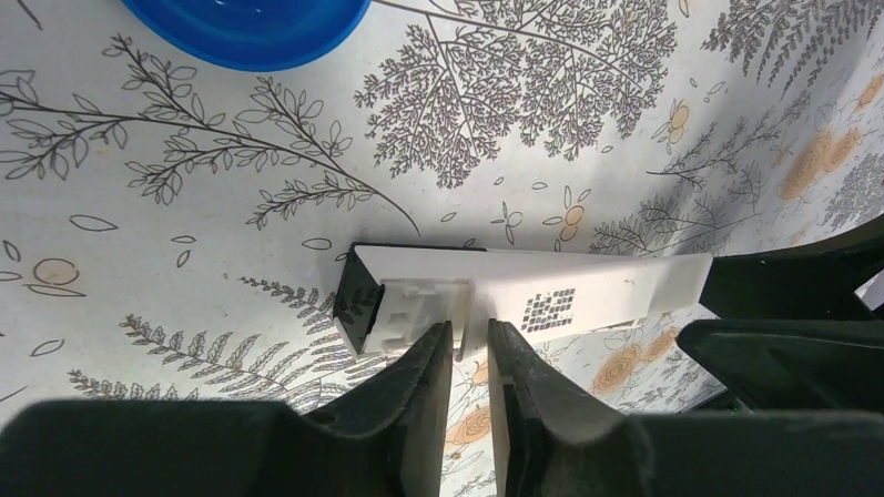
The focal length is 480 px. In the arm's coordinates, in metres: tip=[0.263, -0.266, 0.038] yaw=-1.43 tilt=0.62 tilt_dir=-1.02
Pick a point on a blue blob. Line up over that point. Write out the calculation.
Blue blob: pixel (256, 36)
Spot straight below the gripper: (463, 328)
Error right in the picture: about -0.038 m
Error up in the picture: about 0.085 m
Picture right, in the arm's axes = (cos(yaw), sin(yaw)) = (cos(-1.43), sin(-1.43)) = (0.140, -0.990)
Picture up, in the arm's axes = (-sin(yaw), cos(yaw)) = (0.990, 0.140)
Move = error right * picture right + error up * picture up = -0.038 * (0.140, -0.990) + 0.085 * (0.990, 0.140) = (0.079, 0.050) m
Target = tip + move = (0.263, -0.266) + (0.079, 0.050) = (0.342, -0.216) m
Length of the move = sqrt(0.079^2 + 0.050^2) = 0.093 m
Lined up already (within 0.02 m)? 0.093 >= 0.02, so no
